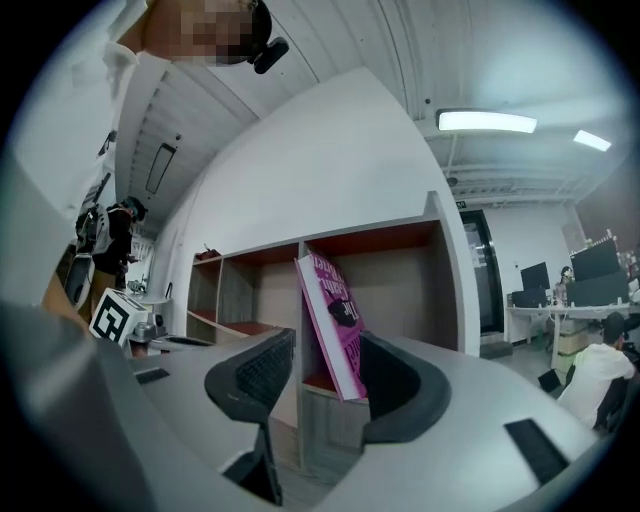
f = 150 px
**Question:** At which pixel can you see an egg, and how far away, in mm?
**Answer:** I don't see any egg in this image.

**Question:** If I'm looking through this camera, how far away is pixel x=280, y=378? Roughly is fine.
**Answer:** 87 millimetres.

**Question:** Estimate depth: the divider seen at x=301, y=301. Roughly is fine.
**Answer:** 265 millimetres.

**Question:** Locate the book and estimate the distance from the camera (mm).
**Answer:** x=335, y=323, 211 millimetres

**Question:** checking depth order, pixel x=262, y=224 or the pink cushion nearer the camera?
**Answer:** This image doesn't seem to have a pink cushion in it.

